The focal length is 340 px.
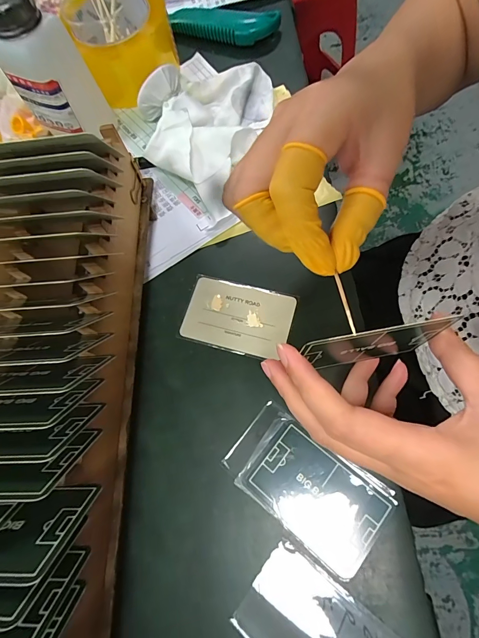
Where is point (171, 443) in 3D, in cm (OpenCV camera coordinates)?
(-4.9, 9.1, 24.3)

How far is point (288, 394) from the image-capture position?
194 mm

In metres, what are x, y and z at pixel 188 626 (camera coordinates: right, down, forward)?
(-0.031, 0.187, 0.204)

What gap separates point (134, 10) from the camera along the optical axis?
13.50 inches

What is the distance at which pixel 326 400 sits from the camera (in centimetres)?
15.9

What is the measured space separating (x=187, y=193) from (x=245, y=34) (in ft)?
0.660

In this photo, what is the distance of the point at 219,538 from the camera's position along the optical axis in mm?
221

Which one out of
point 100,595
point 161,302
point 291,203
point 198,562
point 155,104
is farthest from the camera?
point 155,104

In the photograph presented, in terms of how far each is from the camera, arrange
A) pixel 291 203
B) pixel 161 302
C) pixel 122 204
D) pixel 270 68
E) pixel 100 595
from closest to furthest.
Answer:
pixel 291 203 < pixel 100 595 < pixel 122 204 < pixel 161 302 < pixel 270 68

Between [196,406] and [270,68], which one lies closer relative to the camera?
[196,406]

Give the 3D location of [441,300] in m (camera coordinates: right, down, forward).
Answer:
(0.201, -0.019, 0.334)

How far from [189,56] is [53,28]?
0.156 meters

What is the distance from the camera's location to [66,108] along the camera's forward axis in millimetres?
291

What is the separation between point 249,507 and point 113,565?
0.089 m

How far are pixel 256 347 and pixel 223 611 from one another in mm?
168

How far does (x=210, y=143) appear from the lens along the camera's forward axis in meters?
0.295

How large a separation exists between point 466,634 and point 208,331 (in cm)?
101.4

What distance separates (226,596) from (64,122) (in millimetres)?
391

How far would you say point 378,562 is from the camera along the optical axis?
207 millimetres

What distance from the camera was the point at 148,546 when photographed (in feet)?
0.730

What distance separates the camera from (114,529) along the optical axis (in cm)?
21.1

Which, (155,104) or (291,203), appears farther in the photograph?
(155,104)

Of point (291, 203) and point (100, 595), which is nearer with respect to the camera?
point (291, 203)
